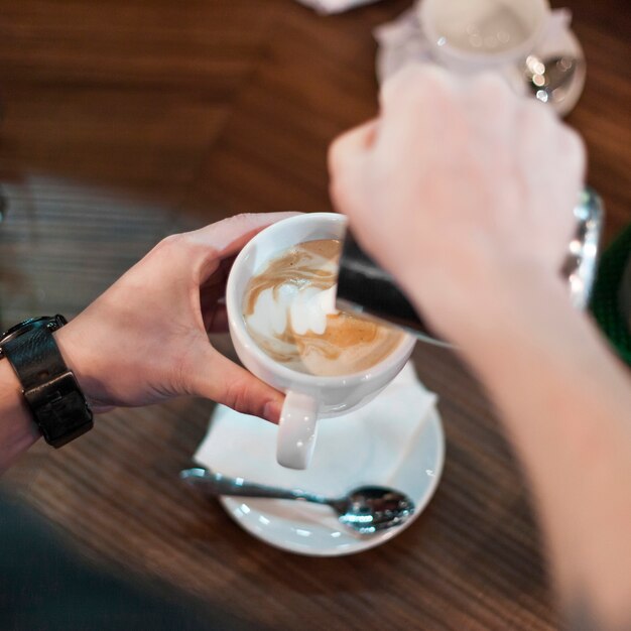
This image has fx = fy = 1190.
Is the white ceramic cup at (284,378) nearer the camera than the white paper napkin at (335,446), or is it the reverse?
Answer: The white ceramic cup.
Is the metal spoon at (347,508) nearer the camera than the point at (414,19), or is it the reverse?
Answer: The metal spoon at (347,508).
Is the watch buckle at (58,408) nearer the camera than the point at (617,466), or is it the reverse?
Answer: The point at (617,466).
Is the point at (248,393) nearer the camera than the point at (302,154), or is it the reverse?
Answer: The point at (248,393).
